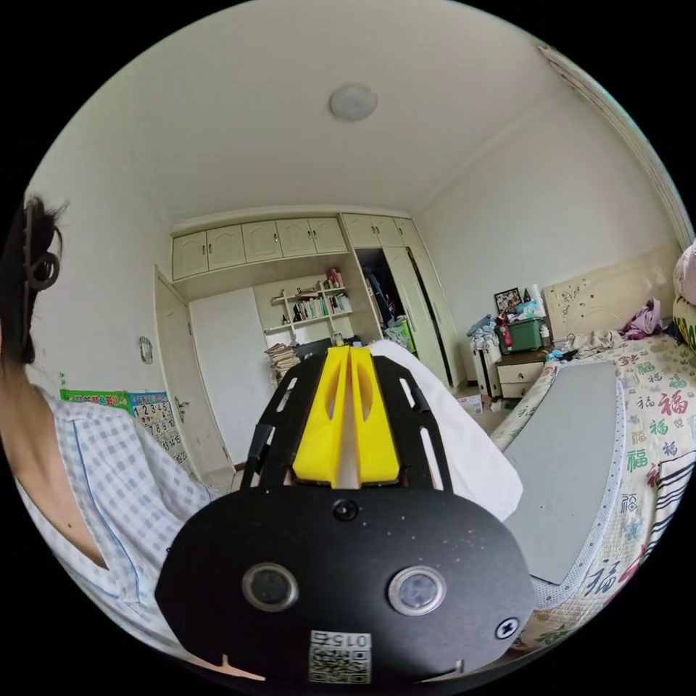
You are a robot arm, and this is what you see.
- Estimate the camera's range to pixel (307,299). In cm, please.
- 297 cm
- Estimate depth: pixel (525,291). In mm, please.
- 1906 mm
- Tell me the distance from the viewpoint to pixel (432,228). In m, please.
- 3.02 m
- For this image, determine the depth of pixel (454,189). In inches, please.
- 93 in
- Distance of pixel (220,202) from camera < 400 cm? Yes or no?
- yes
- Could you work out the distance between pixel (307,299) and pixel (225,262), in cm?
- 128 cm
